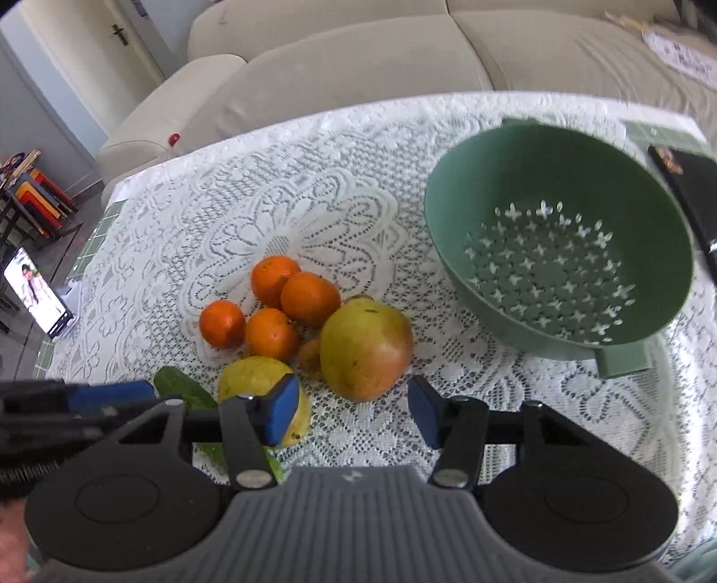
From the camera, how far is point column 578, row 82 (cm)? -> 39.2 centimeters
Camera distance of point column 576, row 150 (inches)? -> 8.5 inches
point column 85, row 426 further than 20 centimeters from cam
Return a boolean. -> false
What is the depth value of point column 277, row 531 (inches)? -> 1.7 inches
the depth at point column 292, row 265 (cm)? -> 29.1 centimeters
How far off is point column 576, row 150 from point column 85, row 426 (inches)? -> 14.3 inches
